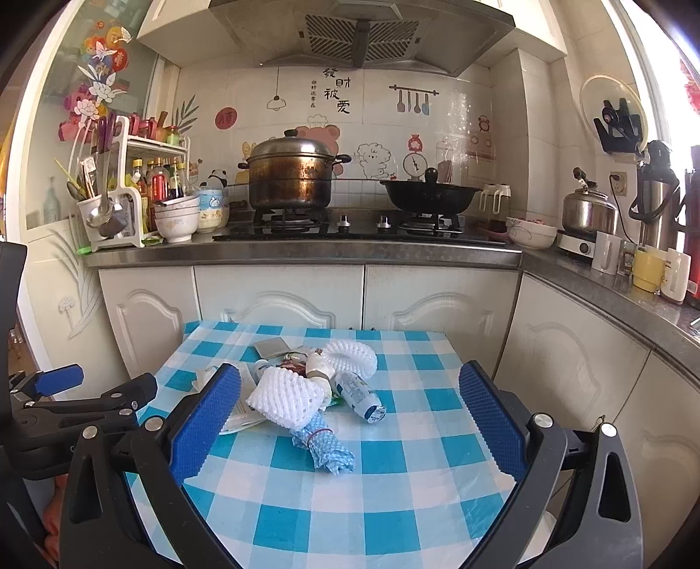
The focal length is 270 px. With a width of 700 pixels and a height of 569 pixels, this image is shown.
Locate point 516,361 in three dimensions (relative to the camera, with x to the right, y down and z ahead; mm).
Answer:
(439, 192, 605)

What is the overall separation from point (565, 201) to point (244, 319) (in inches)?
38.88

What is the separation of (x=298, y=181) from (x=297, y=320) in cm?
36.6

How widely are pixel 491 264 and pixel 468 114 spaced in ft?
2.64

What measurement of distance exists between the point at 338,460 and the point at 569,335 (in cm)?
49.8

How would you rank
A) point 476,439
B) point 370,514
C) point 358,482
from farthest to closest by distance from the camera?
point 476,439
point 358,482
point 370,514

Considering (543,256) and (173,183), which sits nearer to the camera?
(543,256)

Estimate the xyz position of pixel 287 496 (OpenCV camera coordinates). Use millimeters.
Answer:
(-73, 233, 232)

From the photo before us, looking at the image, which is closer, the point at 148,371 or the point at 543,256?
the point at 543,256

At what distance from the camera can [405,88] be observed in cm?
88.0

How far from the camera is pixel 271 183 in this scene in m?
0.67

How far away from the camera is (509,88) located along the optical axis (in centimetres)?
73.1

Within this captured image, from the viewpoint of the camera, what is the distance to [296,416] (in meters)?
0.28

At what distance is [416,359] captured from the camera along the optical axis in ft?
1.72

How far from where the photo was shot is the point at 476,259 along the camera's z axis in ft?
1.86

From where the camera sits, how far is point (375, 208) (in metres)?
1.06

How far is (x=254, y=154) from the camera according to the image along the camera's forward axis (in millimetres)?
651
